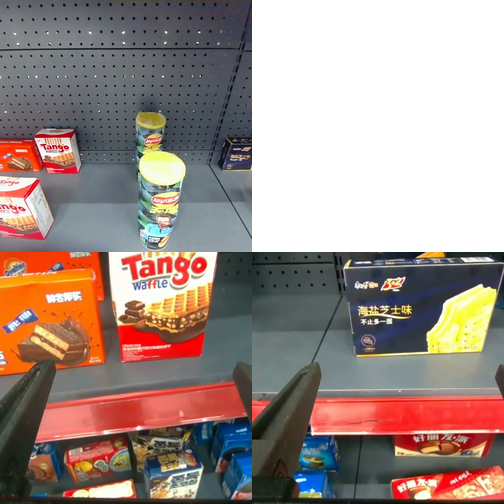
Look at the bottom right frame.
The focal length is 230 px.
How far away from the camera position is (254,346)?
12.87 inches

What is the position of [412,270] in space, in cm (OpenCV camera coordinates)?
(3.8, -11.7, 24.6)

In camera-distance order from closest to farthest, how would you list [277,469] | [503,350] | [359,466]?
[277,469], [503,350], [359,466]

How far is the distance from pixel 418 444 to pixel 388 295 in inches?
17.88

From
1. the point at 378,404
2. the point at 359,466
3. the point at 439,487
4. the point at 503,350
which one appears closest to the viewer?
the point at 378,404

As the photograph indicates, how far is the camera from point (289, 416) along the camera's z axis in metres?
0.088

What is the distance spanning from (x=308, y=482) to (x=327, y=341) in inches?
12.09

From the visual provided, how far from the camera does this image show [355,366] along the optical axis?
0.280 metres

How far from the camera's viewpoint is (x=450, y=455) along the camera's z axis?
0.619 metres

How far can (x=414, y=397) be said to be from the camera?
0.246 metres

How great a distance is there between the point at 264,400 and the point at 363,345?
0.127 meters

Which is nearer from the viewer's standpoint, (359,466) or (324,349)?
(324,349)

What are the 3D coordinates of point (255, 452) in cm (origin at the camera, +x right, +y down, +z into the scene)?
(-3.7, 2.2, 7.1)

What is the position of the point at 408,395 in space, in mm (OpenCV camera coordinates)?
(33, 18, 245)

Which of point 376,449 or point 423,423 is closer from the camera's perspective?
point 423,423

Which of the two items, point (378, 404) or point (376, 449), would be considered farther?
point (376, 449)

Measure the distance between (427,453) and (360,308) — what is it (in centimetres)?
48.3

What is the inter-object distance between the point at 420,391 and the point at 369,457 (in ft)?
1.456

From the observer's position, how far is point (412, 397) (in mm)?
246

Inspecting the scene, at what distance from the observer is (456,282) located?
0.825 feet

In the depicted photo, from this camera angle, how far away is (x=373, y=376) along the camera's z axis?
0.264 meters

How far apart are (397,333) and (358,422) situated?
0.387ft

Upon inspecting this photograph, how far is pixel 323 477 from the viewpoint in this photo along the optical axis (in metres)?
0.487
